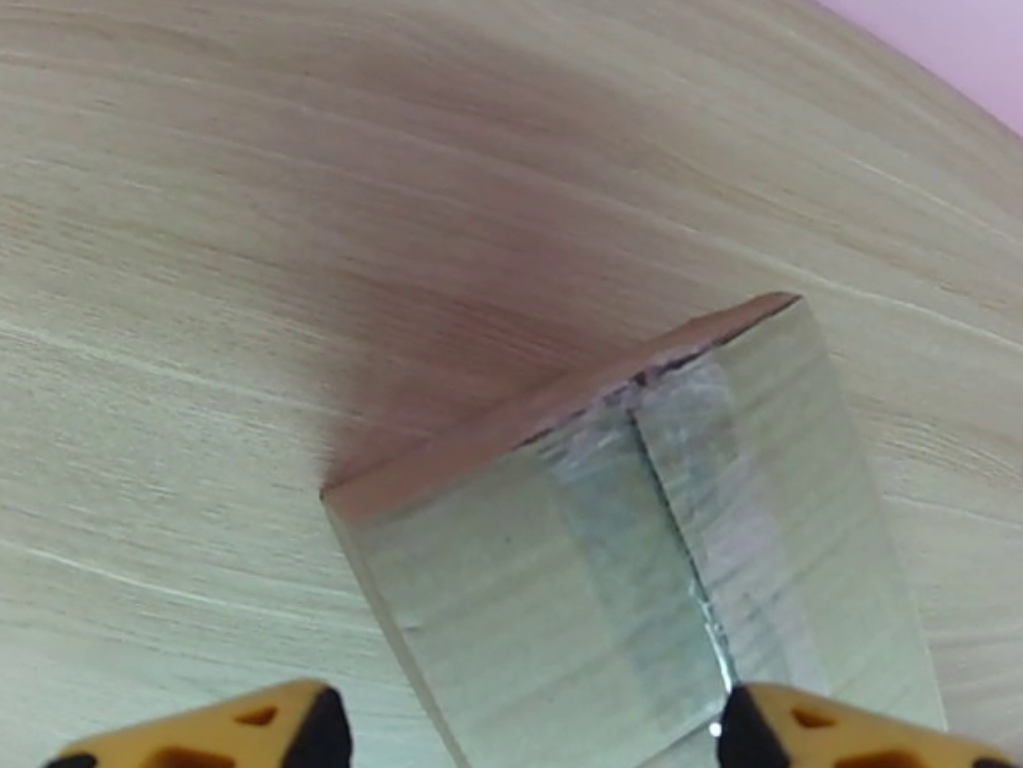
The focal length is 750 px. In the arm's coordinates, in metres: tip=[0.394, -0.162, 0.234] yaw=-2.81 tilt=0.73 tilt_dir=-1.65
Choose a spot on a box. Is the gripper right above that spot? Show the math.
Box: at (641, 579)
Spot straight below the gripper: (440, 634)
Offset right in the image ≈ 0.046 m
Offset up in the image ≈ 0.011 m
Image right, in the arm's axes = (cos(yaw), sin(yaw)) = (cos(-2.81), sin(-2.81)) = (-0.946, -0.326)
Image up, in the arm's axes = (-sin(yaw), cos(yaw)) = (0.326, -0.946)
Move = offset right · image right + offset up · image up = 0.046 · (-0.946, -0.326) + 0.011 · (0.326, -0.946) = (-0.040, -0.025) m
New position = tip + move = (0.394, -0.162) + (-0.040, -0.025) = (0.354, -0.187) m
Length of the move = √((-0.040)² + (-0.025)²) = 0.047 m
Lined up (within 0.02 m)? 0.047 ≥ 0.02, so no
